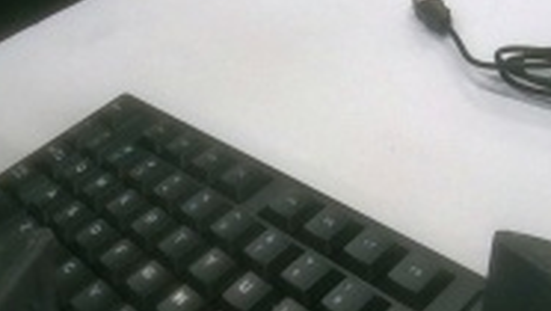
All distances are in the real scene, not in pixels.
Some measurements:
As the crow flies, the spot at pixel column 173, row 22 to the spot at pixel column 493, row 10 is 20.0 cm.
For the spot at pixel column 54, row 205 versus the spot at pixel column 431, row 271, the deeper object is the spot at pixel column 54, row 205.
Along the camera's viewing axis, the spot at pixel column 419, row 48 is 37.0 cm out.
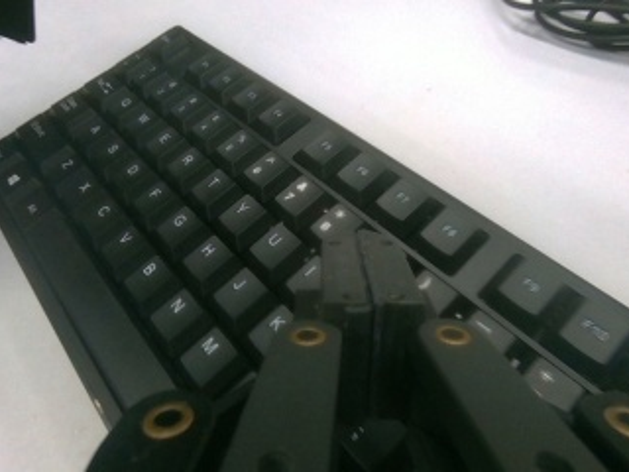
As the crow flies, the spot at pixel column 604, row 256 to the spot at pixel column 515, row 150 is 5.5 cm.
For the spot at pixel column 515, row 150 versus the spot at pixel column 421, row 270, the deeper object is the spot at pixel column 515, row 150.
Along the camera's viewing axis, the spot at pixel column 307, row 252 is 14.0 cm out.
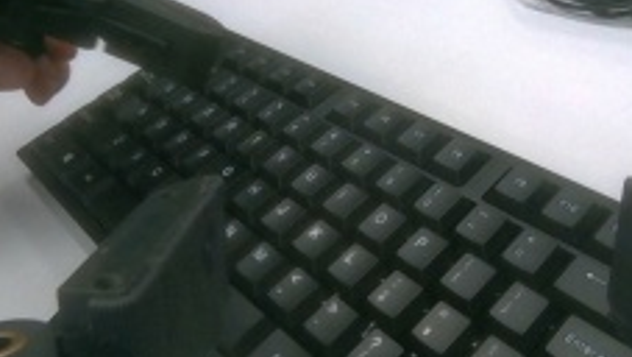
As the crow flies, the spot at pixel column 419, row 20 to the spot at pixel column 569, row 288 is 20.9 cm.
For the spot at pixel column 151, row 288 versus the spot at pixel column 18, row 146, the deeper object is the spot at pixel column 18, row 146.
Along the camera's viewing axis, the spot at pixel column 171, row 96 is 30.5 cm out.
